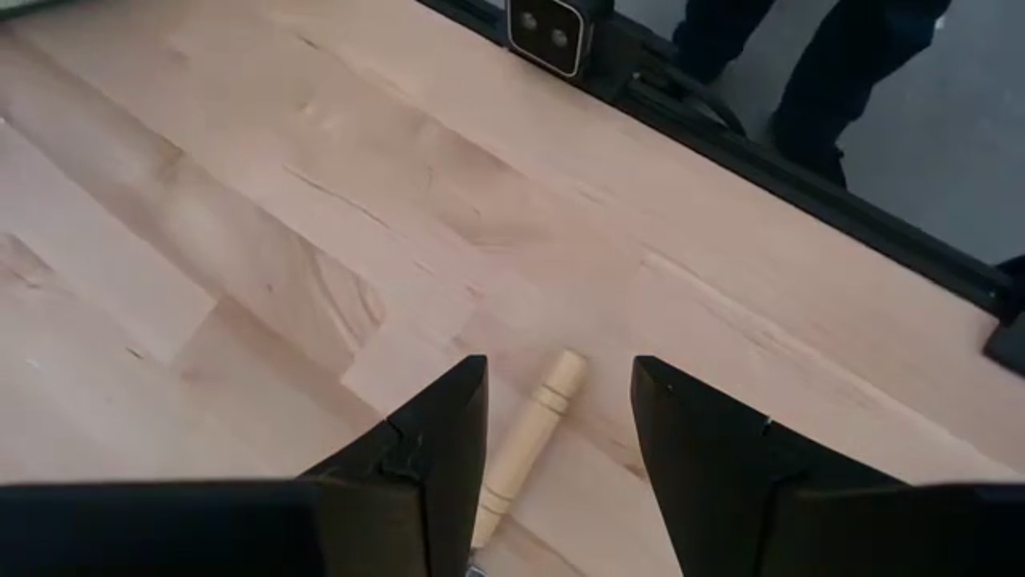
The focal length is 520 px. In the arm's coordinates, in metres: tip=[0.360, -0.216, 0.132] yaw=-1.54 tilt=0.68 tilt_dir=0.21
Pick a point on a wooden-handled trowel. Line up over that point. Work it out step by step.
Wooden-handled trowel: at (529, 431)
Where the gripper would land: (583, 428)
Offset right in the picture ≈ -0.023 m
Offset up in the picture ≈ -0.002 m
Picture right, in the arm's axes = (cos(yaw), sin(yaw)) = (cos(-1.54), sin(-1.54)) = (0.031, -1.000)
Picture up, in the arm's axes = (-sin(yaw), cos(yaw)) = (1.000, 0.031)
Move = offset right × picture right + offset up × picture up = -0.023 × (0.031, -1.000) + (-0.002) × (1.000, 0.031) = (-0.003, 0.023) m
Target = tip + move = (0.360, -0.216) + (-0.003, 0.023) = (0.357, -0.193) m
Length of the move = √((-0.003)² + 0.023²) = 0.023 m
Lined up already (within 0.02 m)? 0.023 ≥ 0.02, so no
